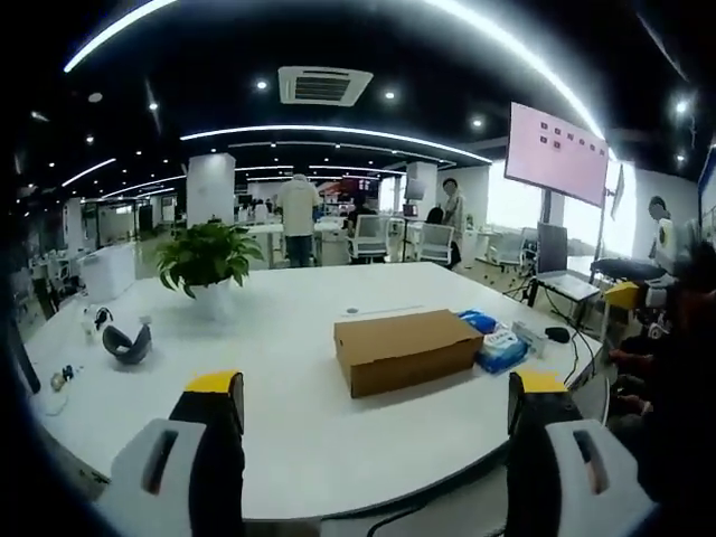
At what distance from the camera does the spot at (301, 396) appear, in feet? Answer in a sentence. It's roughly 1.3 feet from the lens.
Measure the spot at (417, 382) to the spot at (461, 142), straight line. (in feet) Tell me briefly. roughly 18.0 feet
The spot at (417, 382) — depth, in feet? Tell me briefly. Maybe 1.5 feet.
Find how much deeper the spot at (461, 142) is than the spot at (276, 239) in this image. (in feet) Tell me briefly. 3.0 feet more distance.
